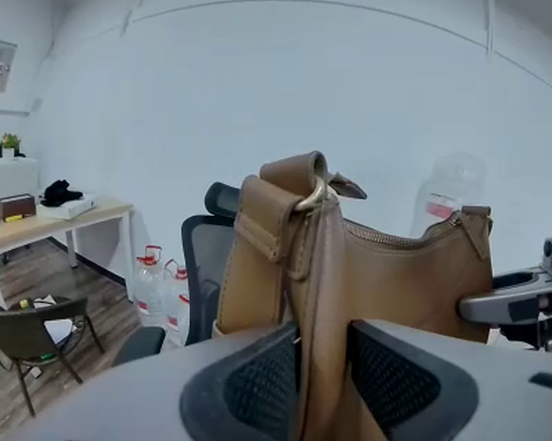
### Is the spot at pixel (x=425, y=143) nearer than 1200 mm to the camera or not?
Yep.

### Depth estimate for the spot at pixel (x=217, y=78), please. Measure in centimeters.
106.4

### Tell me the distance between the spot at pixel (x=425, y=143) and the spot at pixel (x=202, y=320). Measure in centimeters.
126.9

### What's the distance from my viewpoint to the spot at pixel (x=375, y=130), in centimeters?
90.2

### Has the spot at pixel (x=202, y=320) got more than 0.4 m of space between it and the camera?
Yep.

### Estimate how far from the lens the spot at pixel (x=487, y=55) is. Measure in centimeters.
61.3

